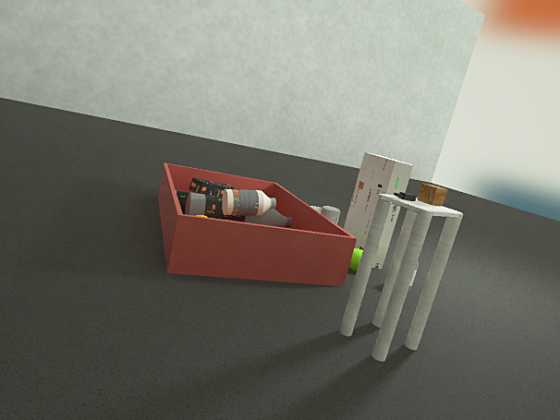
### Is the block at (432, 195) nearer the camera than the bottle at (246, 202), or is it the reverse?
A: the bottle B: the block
B

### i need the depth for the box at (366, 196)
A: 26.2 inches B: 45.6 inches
B

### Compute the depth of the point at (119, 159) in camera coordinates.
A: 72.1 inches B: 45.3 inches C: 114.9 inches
A

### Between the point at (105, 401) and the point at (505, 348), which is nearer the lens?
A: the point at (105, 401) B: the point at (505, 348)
A

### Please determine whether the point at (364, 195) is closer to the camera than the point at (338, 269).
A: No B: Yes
A

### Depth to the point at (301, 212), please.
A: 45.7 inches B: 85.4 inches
A

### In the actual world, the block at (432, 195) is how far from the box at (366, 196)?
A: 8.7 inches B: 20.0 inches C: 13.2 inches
B

